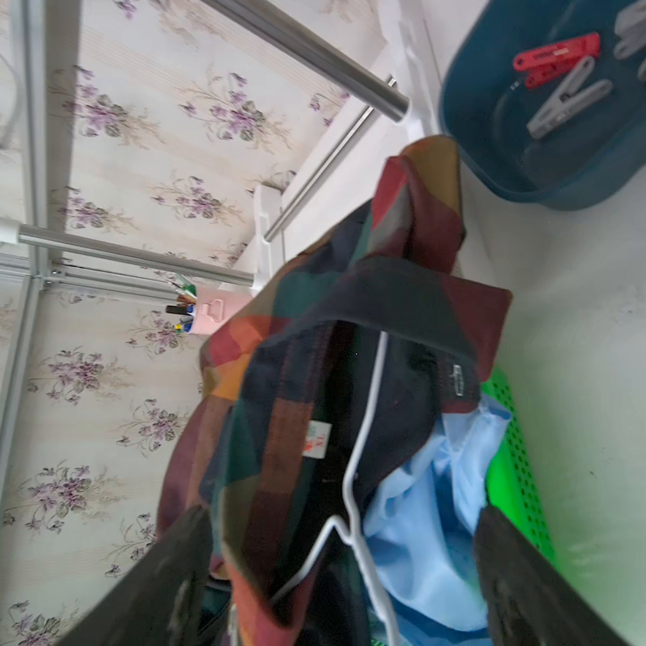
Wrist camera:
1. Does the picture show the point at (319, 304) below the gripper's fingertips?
no
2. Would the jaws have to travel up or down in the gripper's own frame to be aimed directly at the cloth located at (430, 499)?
down
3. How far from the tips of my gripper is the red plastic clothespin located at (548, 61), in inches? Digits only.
13.4
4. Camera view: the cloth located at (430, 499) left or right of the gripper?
right
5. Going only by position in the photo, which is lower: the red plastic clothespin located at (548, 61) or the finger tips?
the finger tips
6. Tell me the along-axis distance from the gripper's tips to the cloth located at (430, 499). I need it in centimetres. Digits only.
9.0
